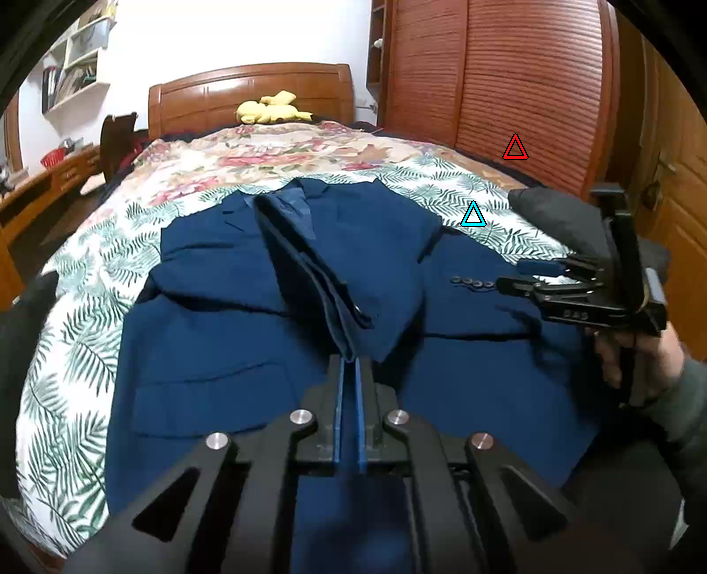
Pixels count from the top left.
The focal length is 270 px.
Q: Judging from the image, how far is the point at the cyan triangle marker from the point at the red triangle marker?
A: 58.5 cm
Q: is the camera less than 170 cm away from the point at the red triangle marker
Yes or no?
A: yes
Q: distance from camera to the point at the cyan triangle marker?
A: 50.6 cm
